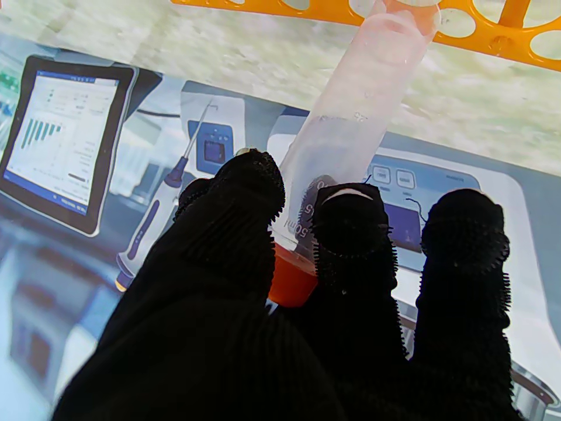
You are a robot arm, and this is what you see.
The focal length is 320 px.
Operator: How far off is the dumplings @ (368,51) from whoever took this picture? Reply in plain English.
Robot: I don't see any dumplings in this image.
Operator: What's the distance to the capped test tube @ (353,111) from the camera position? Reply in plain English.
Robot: 0.130 m.
